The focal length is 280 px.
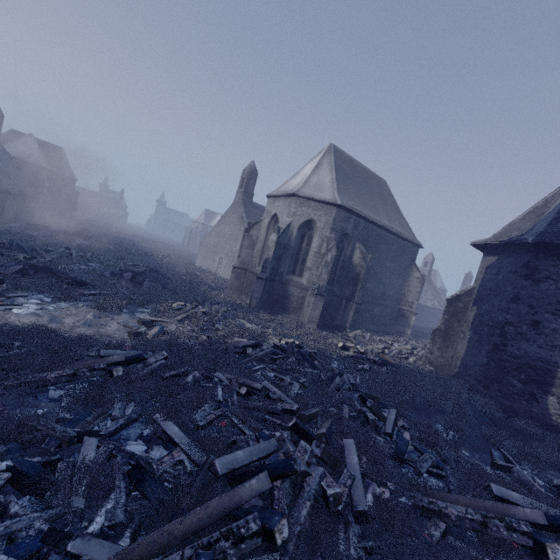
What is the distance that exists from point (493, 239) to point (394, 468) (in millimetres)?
12939

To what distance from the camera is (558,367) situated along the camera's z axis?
1039 cm

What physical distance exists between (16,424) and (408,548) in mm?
5779

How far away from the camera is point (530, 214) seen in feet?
44.1

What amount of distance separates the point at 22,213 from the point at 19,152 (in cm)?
2291

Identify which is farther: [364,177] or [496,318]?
[364,177]

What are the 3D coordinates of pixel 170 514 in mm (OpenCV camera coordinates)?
(-1338, 2852, 3412)

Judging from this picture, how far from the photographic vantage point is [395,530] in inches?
160

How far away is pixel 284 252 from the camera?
56.2 feet

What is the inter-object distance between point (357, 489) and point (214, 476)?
7.45ft

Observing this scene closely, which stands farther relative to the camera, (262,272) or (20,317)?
(262,272)

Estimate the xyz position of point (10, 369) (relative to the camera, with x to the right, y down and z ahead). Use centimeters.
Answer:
(-508, 169, 527)

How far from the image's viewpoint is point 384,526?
4191 mm

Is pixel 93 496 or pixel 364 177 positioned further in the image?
pixel 364 177

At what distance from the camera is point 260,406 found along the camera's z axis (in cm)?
626

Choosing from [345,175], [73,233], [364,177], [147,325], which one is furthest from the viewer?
[73,233]

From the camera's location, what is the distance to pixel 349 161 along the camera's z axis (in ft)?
66.0

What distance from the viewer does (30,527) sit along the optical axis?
9.68 ft

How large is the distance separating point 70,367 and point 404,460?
7.33m

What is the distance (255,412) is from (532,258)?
12.8 m

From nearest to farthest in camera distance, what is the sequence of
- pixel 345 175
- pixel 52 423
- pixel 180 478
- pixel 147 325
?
pixel 180 478, pixel 52 423, pixel 147 325, pixel 345 175

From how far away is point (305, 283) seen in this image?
56.0ft

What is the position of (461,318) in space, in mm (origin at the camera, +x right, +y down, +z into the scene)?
(9666, 2026, 14906)
